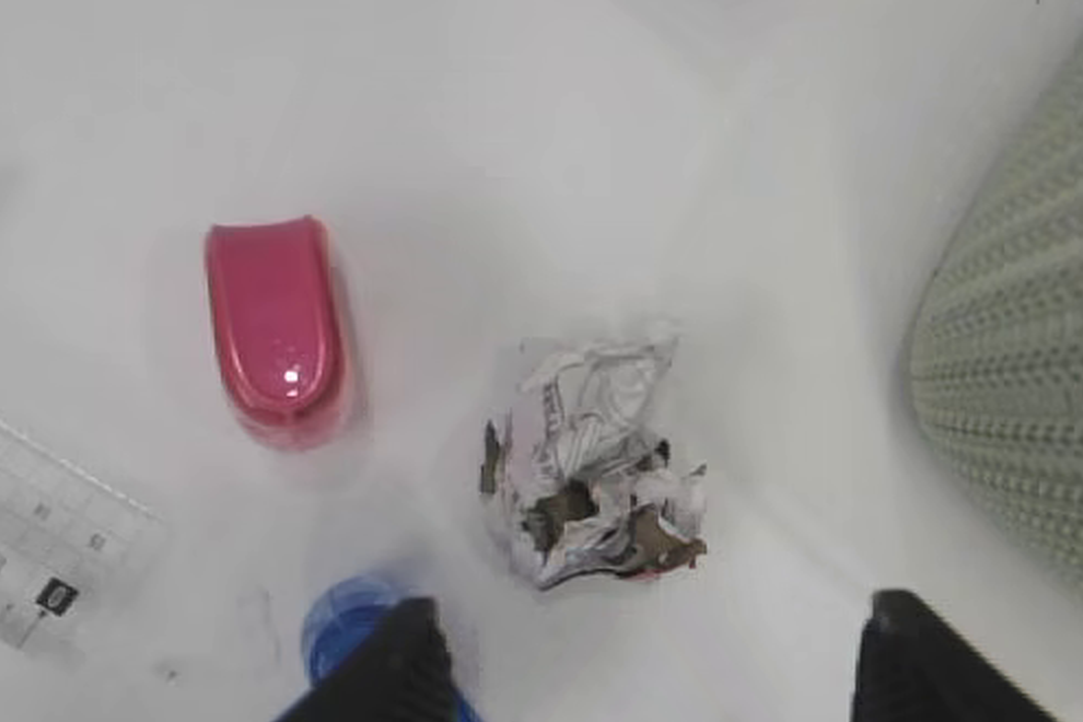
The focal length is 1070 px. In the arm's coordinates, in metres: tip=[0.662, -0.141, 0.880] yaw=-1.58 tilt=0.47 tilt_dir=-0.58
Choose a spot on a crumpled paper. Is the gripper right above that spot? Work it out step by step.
Crumpled paper: at (594, 462)
Spot straight below the gripper: (532, 530)
Gap right in the picture ≈ 0.010 m
Gap up in the picture ≈ 0.012 m
Picture right, in the arm's axes = (cos(yaw), sin(yaw)) = (cos(-1.58), sin(-1.58)) = (-0.009, -1.000)
Picture up, in the arm's axes = (-sin(yaw), cos(yaw)) = (1.000, -0.009)
Move = gap right × picture right + gap up × picture up = 0.010 × (-0.009, -1.000) + 0.012 × (1.000, -0.009) = (0.012, -0.010) m
Goal = tip + move = (0.662, -0.141) + (0.012, -0.010) = (0.674, -0.151) m
Distance to move = √(0.012² + (-0.010)²) = 0.016 m
Lined up (within 0.02 m)? 0.016 < 0.02, so yes
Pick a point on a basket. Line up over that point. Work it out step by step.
Basket: at (1046, 313)
Spot straight below the gripper: (532, 530)
Gap right in the picture ≈ 0.070 m
Gap up in the picture ≈ 0.037 m
Picture right, in the arm's axes = (cos(yaw), sin(yaw)) = (cos(-1.58), sin(-1.58)) = (-0.009, -1.000)
Picture up, in the arm's axes = (-sin(yaw), cos(yaw)) = (1.000, -0.009)
Move = gap right × picture right + gap up × picture up = 0.070 × (-0.009, -1.000) + 0.037 × (1.000, -0.009) = (0.036, -0.070) m
Goal = tip + move = (0.662, -0.141) + (0.036, -0.070) = (0.698, -0.211) m
Distance to move = √(0.036² + (-0.070)²) = 0.079 m
Lined up already (within 0.02 m)? 0.079 ≥ 0.02, so no
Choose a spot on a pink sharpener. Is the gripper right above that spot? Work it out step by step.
Pink sharpener: at (278, 327)
Spot straight below the gripper: (532, 530)
Gap right in the picture ≈ -0.042 m
Gap up in the picture ≈ 0.036 m
Picture right, in the arm's axes = (cos(yaw), sin(yaw)) = (cos(-1.58), sin(-1.58)) = (-0.009, -1.000)
Picture up, in the arm's axes = (-sin(yaw), cos(yaw)) = (1.000, -0.009)
Move = gap right × picture right + gap up × picture up = -0.042 × (-0.009, -1.000) + 0.036 × (1.000, -0.009) = (0.036, 0.042) m
Goal = tip + move = (0.662, -0.141) + (0.036, 0.042) = (0.698, -0.099) m
Distance to move = √(0.036² + 0.042²) = 0.055 m
Lined up (within 0.02 m)? 0.055 ≥ 0.02, so no
